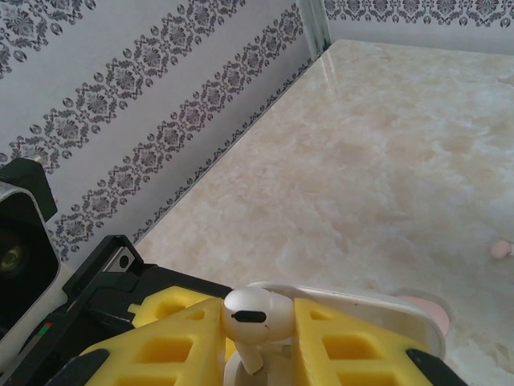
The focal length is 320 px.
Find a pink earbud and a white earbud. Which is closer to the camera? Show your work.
Pink earbud: at (502, 250), depth: about 33.6 cm
White earbud: at (250, 316), depth: about 8.2 cm
Comparison: 8.2 < 33.6
Closer to the camera: white earbud
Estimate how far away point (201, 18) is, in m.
0.565
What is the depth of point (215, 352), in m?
0.068
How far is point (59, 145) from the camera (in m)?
0.494
